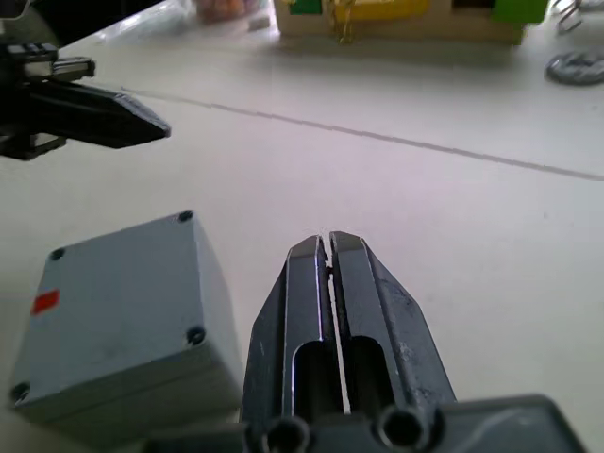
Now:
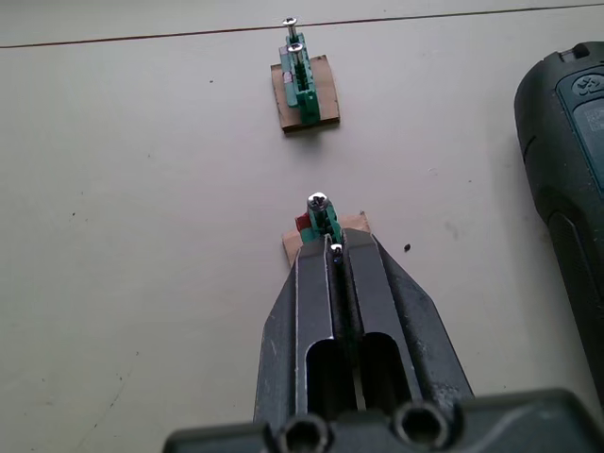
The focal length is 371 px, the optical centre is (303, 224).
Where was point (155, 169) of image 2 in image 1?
[530, 300]
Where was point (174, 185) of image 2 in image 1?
[552, 321]
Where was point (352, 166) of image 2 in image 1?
out of view
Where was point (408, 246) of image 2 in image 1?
out of view
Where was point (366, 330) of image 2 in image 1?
on the gripper
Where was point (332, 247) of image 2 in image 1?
on the gripper
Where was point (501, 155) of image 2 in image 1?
out of view
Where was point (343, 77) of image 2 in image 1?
out of view
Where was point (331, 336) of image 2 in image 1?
on the gripper
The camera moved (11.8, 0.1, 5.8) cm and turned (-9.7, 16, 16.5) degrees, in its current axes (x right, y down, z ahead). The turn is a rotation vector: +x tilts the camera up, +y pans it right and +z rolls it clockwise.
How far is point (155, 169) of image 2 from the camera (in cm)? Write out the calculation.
Match in image 1: (530, 300)
Lens distortion: small
With the camera's turn undone = (530, 300) rotated by (9.7, -16, -16.5) degrees = (408, 186)
Parallax in x = 408 - 155 = 253 px
Pixels from centre = 408 - 303 = 105 px
Depth = (focal length × move right - pixels from centre × move ahead) / parallax = (371 × 11.8 - 105 × 5.8) / 253 = (4377.8 - 609) / 253 = 3768.8 / 253 = 14.9 cm
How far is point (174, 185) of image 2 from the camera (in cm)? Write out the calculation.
Match in image 1: (552, 321)
Lens distortion: small
With the camera's turn undone = (552, 321) rotated by (9.7, -16, -16.5) degrees = (427, 198)
Parallax in x = 427 - 174 = 253 px
Pixels from centre = 427 - 303 = 124 px
Depth = (focal length × move right - pixels from centre × move ahead) / parallax = (371 × 11.8 - 124 × 5.8) / 253 = (4377.8 - 719.2) / 253 = 3658.6 / 253 = 14.5 cm
